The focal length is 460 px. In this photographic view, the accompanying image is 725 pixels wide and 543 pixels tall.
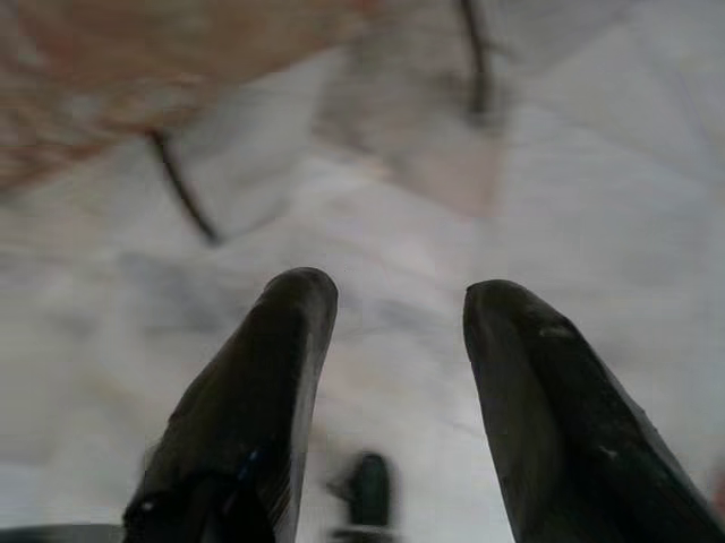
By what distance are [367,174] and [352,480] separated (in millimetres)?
470

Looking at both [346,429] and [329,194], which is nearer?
[346,429]

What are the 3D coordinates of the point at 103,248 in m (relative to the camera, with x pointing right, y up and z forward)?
(-0.436, 0.025, 0.766)

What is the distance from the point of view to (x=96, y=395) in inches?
28.38

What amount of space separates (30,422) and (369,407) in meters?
0.553

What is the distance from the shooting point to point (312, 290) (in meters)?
0.087

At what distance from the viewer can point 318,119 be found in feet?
2.592

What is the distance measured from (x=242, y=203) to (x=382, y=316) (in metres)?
0.306

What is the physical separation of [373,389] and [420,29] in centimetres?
63.6

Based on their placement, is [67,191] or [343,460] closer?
[343,460]

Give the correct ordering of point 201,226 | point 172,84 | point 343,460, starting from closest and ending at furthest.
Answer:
point 172,84 → point 343,460 → point 201,226

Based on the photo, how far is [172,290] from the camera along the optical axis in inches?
29.16

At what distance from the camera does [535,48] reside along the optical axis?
80.1 cm

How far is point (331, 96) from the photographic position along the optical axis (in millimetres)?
798

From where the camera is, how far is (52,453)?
70.8 cm

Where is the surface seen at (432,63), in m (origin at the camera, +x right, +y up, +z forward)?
(0.129, 0.355, 0.801)

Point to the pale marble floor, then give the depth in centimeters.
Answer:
[568,170], 75.6 centimeters

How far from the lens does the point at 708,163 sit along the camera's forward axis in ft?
2.484
